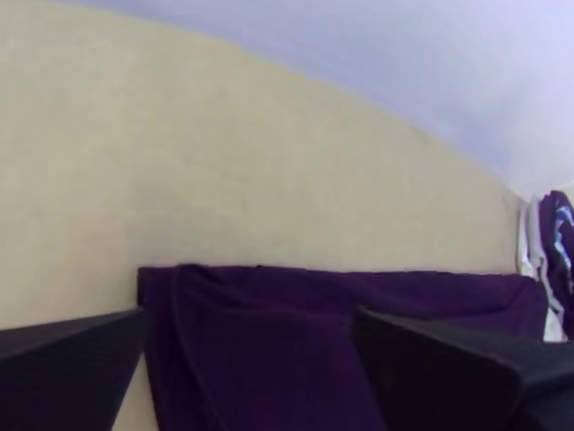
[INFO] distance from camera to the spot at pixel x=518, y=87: 53.0 centimeters
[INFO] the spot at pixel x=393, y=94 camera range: 56.0 centimeters
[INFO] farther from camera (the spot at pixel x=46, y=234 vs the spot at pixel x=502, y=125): the spot at pixel x=502, y=125
